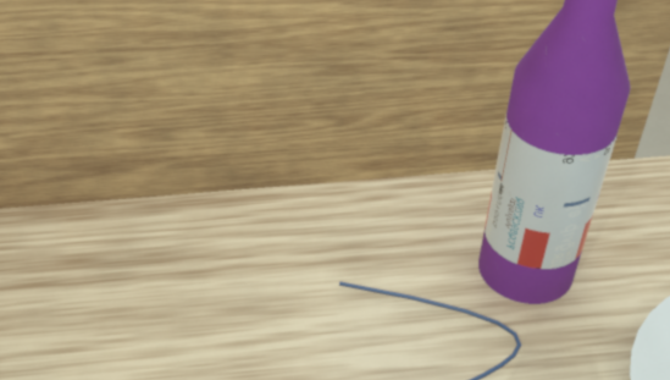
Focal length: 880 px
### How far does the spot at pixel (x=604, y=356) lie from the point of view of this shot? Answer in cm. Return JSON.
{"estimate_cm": 66.9}

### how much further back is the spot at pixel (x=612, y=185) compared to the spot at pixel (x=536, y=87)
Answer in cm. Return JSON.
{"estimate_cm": 22.6}

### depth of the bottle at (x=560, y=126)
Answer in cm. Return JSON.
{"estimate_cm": 59.2}

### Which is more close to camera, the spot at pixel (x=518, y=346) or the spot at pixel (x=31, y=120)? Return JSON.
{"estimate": "spot at pixel (x=518, y=346)"}

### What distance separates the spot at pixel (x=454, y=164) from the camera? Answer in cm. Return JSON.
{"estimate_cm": 112.8}

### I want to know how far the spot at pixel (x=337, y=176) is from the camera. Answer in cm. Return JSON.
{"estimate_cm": 111.1}

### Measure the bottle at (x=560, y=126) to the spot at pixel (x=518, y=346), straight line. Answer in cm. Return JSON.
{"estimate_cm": 17.6}

